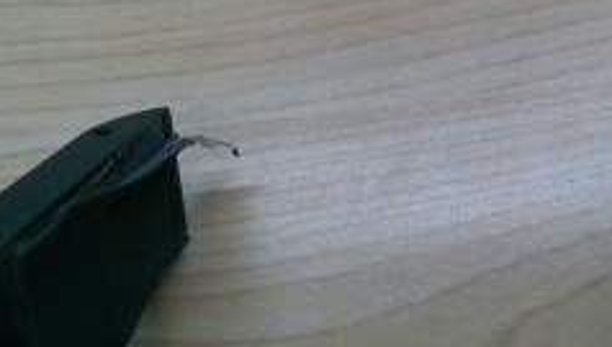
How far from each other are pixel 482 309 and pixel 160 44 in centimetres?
8.2

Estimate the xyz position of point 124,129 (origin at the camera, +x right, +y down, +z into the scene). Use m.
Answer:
(-0.025, -0.006, 0.084)

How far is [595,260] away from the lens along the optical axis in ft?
0.303

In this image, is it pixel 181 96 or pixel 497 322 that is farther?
pixel 181 96

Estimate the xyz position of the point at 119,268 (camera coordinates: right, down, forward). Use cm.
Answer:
(-2.3, 1.2, 7.8)

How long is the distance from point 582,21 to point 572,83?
15 millimetres

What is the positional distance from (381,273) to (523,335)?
0.085 ft

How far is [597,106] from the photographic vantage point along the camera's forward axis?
100 millimetres

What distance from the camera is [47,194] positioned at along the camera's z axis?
7.0 centimetres

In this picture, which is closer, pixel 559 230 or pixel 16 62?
pixel 559 230

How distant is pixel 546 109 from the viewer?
0.334 ft

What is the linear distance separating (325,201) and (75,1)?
0.235ft

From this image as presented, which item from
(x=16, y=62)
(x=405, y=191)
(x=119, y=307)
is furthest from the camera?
(x=16, y=62)

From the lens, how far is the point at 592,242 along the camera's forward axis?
0.093m

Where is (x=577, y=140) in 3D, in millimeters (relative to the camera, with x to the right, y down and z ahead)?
(51, -6, 99)

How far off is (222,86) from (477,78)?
51 millimetres

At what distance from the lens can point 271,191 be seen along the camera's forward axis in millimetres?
107

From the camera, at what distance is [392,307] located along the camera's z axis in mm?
97

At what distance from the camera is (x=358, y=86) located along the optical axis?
110 millimetres

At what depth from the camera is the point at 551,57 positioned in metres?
0.104

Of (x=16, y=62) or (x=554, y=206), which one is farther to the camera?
(x=16, y=62)

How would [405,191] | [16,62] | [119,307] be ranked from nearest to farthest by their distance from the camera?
1. [119,307]
2. [405,191]
3. [16,62]
